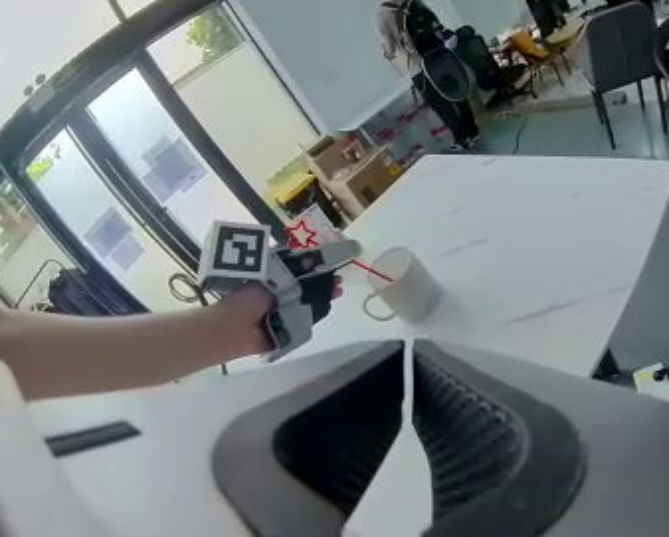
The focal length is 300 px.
The distance from the camera to point (153, 236) comes out to 2.83 metres.
Point (246, 117) appears at a camera distance of 2.77 metres.
Looking at point (286, 189) and point (592, 109), what sits nearer the lens is point (592, 109).
The picture puts point (547, 153) at a depth of 1.62 metres.
Between point (382, 246) and point (588, 294), the more distant from the lens is point (382, 246).
Measured point to point, point (382, 246) and point (153, 236) are 2.85 metres apart.
